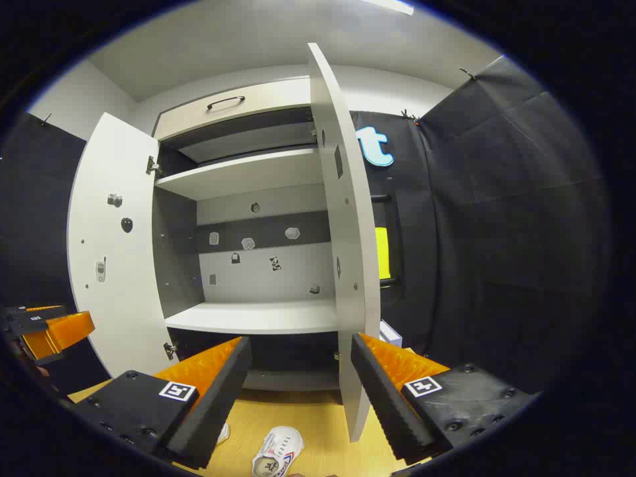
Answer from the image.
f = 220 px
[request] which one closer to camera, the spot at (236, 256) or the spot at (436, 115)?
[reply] The spot at (236, 256)
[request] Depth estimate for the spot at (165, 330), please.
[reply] 41.2 cm
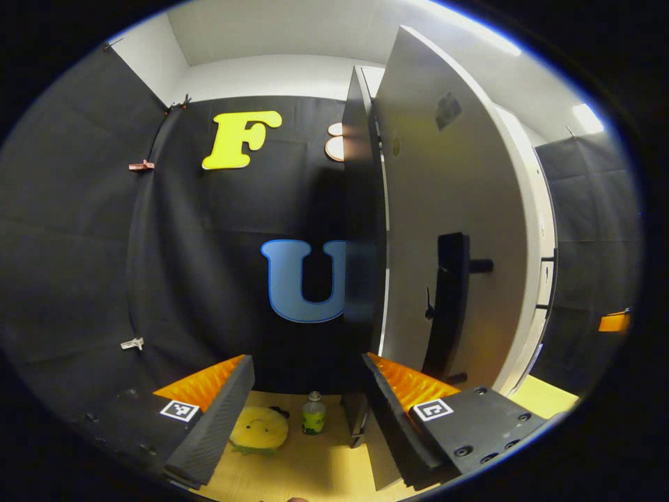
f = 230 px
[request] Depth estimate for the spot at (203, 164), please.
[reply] 62.4 cm
